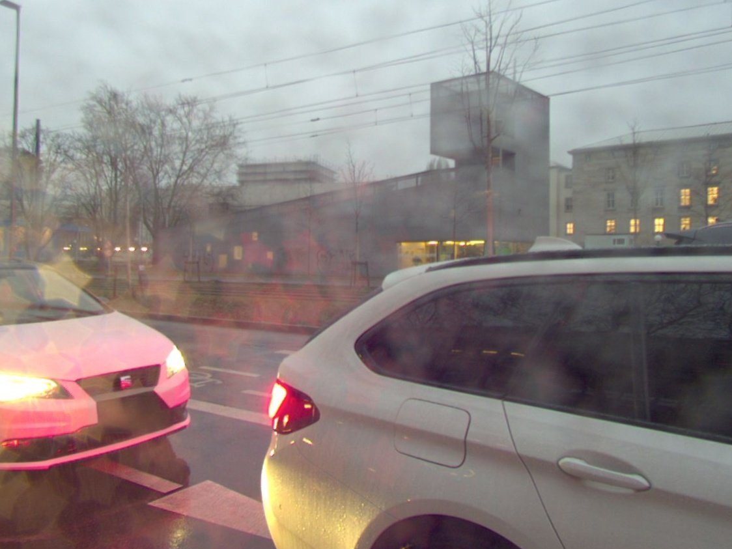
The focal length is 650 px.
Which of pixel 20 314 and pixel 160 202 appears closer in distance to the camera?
pixel 20 314

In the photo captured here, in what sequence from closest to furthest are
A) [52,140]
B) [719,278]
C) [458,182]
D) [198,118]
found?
[719,278] < [458,182] < [52,140] < [198,118]

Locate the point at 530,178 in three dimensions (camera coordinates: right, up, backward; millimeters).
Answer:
(11627, 6665, -47590)

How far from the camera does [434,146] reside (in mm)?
45614

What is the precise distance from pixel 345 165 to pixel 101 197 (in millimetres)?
46391

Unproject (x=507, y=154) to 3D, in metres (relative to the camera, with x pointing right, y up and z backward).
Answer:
(9.60, 8.06, -45.43)

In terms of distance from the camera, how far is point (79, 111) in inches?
2863

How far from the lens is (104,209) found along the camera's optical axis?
58007mm

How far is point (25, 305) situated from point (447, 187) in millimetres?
40414

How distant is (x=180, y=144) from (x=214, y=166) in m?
5.01

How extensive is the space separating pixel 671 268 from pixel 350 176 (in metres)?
24.1

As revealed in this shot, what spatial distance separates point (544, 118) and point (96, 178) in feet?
141

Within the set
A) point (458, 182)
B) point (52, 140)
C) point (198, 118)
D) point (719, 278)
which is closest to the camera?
point (719, 278)

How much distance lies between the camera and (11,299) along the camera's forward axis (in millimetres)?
5744

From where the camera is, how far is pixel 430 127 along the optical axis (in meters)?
45.6

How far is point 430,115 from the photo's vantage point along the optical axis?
45550 mm

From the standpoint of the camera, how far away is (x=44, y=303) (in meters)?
6.09

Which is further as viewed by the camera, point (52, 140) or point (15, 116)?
point (52, 140)

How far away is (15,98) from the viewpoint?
722 inches

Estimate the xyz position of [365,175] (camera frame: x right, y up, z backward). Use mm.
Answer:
(-47, 3814, -25763)

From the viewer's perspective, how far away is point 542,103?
1951 inches

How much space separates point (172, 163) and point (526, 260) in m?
73.7

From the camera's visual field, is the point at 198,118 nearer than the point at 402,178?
No
